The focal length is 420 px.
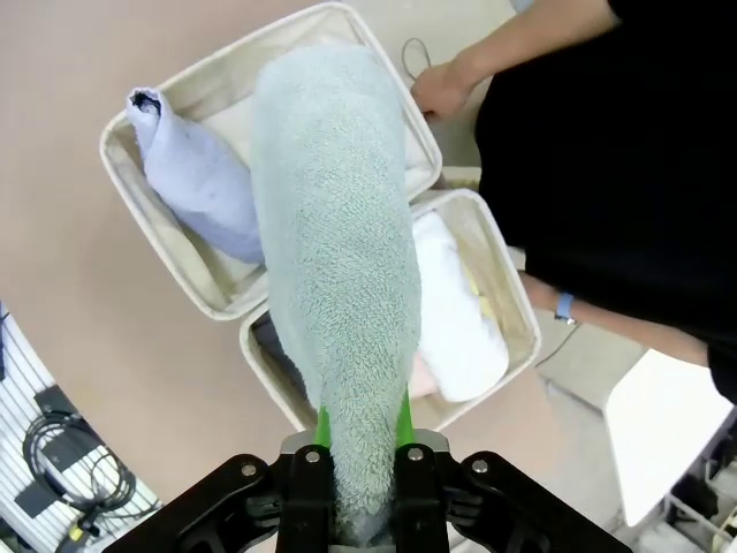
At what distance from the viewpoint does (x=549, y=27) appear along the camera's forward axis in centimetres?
36.6

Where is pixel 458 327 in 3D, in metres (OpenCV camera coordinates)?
(0.093, 0.043, 0.424)

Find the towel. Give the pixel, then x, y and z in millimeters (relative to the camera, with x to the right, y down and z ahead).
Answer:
(336, 277), at (-10, -3, 128)

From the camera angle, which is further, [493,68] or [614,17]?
[493,68]

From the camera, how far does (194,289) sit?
35.3 centimetres

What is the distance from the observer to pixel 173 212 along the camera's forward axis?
1.262ft

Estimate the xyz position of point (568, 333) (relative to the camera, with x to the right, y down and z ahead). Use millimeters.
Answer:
(945, 224, 1824)

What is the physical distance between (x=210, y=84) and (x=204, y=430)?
1.398ft

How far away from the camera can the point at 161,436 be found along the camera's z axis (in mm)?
496

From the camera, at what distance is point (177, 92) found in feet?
1.104

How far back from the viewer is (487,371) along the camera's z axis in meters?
0.444

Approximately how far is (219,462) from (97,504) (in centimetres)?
38.4

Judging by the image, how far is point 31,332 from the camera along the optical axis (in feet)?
1.390

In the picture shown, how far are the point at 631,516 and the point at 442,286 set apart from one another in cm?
103.7

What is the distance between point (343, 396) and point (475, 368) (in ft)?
1.167

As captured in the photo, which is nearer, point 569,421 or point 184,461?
point 184,461

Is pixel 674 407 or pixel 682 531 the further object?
pixel 682 531

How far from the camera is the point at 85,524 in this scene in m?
0.587
